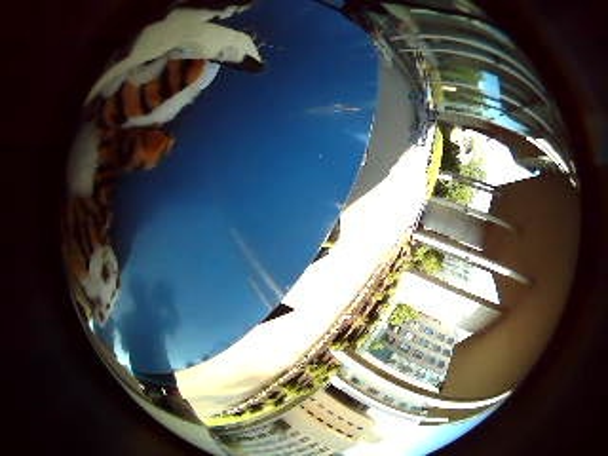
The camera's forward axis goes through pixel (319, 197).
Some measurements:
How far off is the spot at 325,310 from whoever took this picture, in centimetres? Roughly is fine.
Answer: 246 cm.
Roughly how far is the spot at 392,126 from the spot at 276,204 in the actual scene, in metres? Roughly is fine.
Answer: 2.77 m.
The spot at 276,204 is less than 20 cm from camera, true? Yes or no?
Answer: Yes.
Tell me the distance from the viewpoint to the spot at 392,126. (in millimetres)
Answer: 2109 mm.
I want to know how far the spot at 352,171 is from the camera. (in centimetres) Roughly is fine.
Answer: 26 cm.
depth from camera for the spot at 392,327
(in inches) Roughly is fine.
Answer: 223 in.
